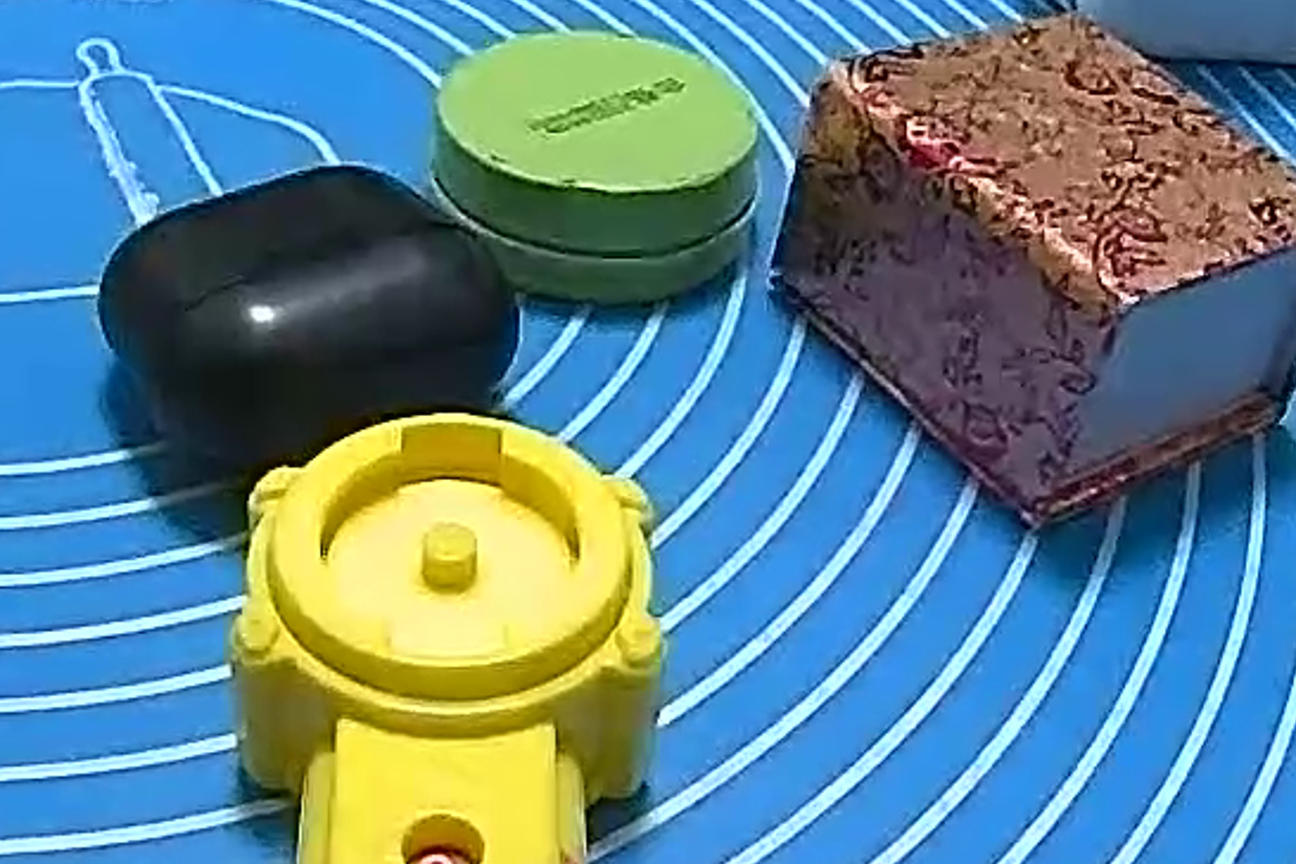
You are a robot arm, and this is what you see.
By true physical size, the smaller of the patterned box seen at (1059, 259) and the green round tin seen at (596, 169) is the green round tin.
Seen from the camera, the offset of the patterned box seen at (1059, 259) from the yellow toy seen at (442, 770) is 2.9 inches right, 2.1 inches up and 1.8 inches forward.
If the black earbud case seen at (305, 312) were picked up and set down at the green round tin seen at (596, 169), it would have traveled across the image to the right.
